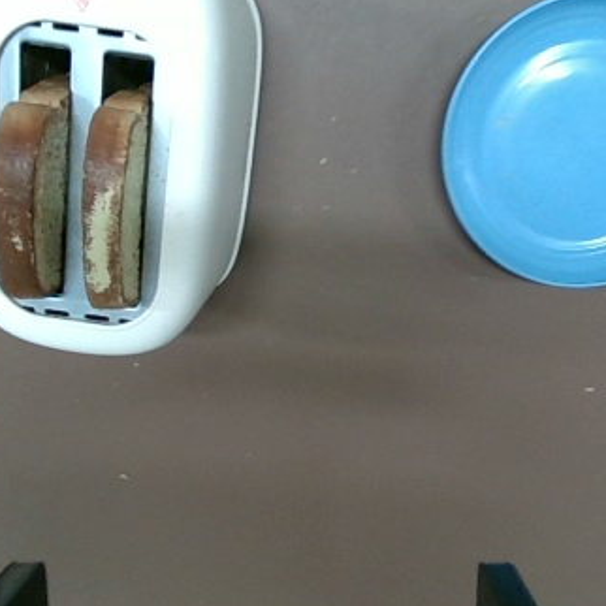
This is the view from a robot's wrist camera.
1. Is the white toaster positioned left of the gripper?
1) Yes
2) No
1) Yes
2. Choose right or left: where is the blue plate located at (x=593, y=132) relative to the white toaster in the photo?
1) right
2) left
1) right
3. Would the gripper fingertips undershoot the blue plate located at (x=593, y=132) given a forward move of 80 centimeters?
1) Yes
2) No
2) No
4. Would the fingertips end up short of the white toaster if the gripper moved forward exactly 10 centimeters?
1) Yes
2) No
1) Yes
